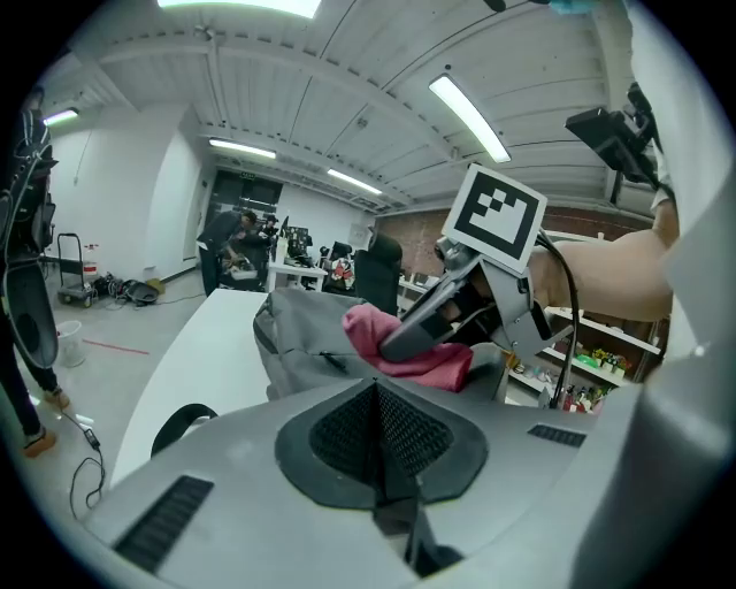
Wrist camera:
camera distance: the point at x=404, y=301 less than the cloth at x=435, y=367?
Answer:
No
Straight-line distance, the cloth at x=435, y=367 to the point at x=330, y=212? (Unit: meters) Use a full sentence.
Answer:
The straight-line distance between the cloth at x=435, y=367 and the point at x=330, y=212 is 5.16 m.
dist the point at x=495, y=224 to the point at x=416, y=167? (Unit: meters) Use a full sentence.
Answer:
distance from the point at x=495, y=224 to the point at x=416, y=167 is roughly 3.54 m
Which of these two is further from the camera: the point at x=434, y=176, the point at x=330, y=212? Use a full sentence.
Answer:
Looking at the point at x=434, y=176 and the point at x=330, y=212, the one further back is the point at x=330, y=212.
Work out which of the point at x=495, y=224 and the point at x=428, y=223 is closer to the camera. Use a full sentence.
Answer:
In the depth comparison of the point at x=495, y=224 and the point at x=428, y=223, the closer one is the point at x=495, y=224.
